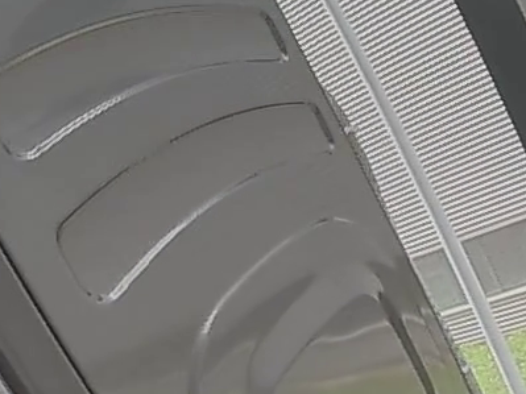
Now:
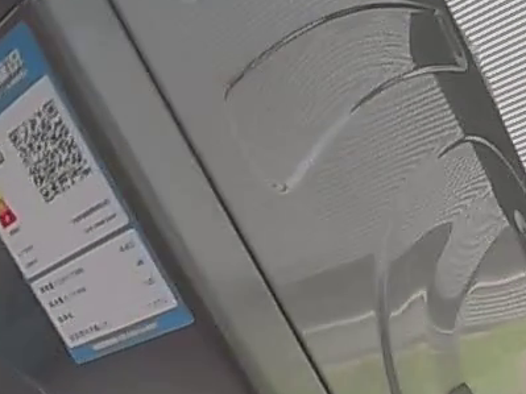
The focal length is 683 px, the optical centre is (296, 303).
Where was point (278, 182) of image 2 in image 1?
[100, 295]
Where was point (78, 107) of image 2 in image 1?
out of view
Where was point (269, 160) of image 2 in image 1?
[93, 278]
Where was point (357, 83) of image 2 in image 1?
[193, 196]
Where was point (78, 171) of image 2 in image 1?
out of view
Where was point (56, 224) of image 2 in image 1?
out of view
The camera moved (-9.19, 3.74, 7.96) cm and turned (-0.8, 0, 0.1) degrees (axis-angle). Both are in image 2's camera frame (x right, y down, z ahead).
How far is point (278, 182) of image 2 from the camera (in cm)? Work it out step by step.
In image 1: (100, 295)
Lens distortion: small
Without the rotation = (100, 295) rotated by (0.8, 0, -0.1) degrees = (100, 286)
Disparity in x = 100 - 278 = -178 px
Pixels from centre = 100 - 296 = -196 px
Depth = (focal length × move right - pixels from centre × move ahead) / disparity = (683 × (-9.19) - (-196) × 7.96) / (-178) = (-6276.77 - (-1560.16)) / (-178) = -4716.61 / (-178) = 26.5 cm
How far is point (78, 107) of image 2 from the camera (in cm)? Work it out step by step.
In image 1: out of view, so can't triangulate
Depth by eye ≈ 19.8 cm
